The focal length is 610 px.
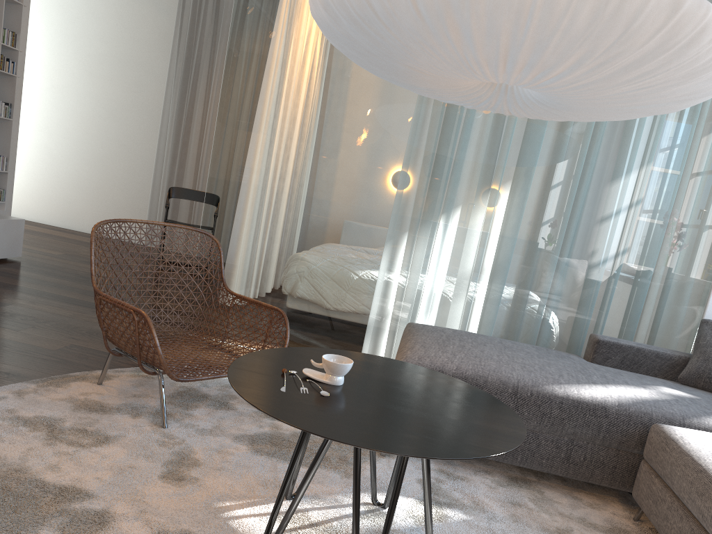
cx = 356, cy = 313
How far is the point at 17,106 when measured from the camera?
5.07m

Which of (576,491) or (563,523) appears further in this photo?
(576,491)

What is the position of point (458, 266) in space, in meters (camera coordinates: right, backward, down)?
(0.58, -3.47, -0.26)

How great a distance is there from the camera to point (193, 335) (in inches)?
117

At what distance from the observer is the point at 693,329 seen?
11.0 feet

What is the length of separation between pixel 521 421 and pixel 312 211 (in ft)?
6.95

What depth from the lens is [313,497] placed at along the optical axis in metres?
2.04

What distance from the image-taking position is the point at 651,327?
3.38 m

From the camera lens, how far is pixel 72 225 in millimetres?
7226

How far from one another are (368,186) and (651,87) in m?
1.82

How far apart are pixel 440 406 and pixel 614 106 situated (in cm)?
118

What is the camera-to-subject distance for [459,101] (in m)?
2.46

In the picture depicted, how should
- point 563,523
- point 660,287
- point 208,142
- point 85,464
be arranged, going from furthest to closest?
point 208,142 → point 660,287 → point 563,523 → point 85,464

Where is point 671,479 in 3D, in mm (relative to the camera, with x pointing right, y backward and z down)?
(1044, -2037, 550)

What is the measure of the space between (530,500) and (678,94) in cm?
149

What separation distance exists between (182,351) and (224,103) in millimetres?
1561

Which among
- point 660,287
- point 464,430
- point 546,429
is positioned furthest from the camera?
point 660,287

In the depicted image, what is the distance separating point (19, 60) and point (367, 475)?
15.4ft

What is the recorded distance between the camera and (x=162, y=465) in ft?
6.73

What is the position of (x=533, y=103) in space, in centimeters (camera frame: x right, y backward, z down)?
(66, -228, -78)

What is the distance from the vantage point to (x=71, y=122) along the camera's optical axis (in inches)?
277

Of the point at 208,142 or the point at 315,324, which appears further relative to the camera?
the point at 208,142

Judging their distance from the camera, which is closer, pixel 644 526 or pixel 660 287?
pixel 644 526
